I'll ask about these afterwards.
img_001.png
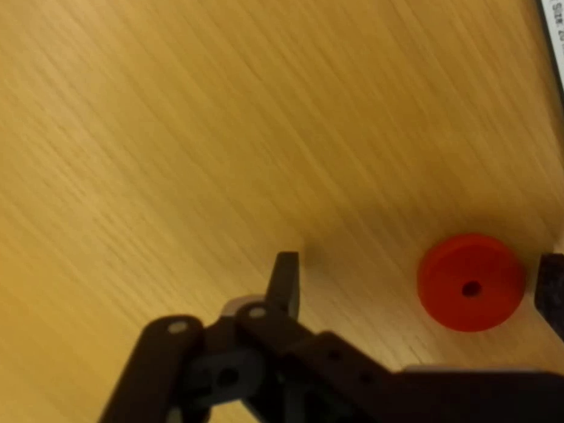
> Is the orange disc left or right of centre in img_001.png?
Right.
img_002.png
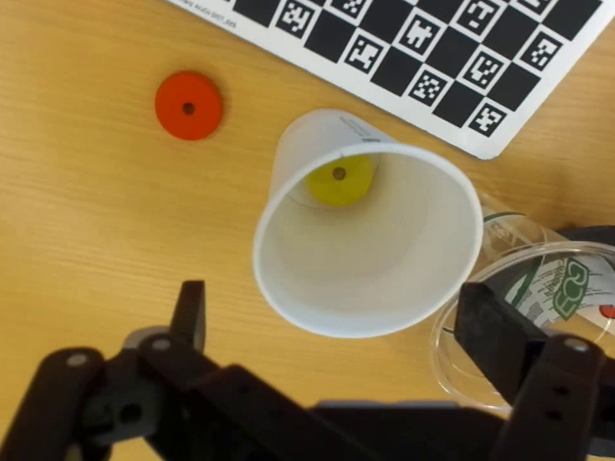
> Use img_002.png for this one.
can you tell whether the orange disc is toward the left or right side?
Left.
